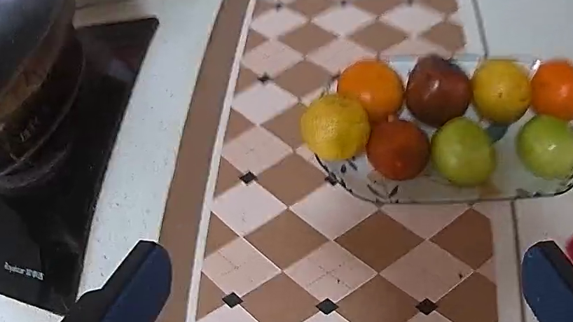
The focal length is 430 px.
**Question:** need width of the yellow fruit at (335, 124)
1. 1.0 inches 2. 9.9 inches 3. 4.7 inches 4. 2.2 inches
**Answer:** 4

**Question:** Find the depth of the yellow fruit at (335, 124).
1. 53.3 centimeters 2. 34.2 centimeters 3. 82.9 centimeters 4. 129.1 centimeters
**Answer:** 2

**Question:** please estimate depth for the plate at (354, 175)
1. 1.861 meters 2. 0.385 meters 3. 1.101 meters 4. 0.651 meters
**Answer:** 2

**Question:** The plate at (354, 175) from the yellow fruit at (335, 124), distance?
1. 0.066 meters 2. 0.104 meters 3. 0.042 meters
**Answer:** 1

